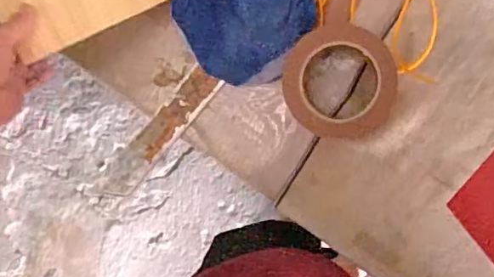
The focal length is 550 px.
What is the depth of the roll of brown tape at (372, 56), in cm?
57.3
